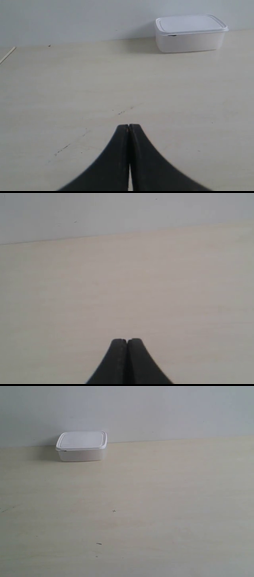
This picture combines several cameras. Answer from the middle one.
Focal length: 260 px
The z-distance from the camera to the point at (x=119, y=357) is 0.097 metres.
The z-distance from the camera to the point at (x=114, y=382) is 0.081 metres.
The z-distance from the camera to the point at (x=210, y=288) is 0.456 metres.
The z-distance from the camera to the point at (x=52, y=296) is 0.478 metres.
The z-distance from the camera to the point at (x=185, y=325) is 0.387 metres.
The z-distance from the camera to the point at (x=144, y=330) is 0.387 metres.
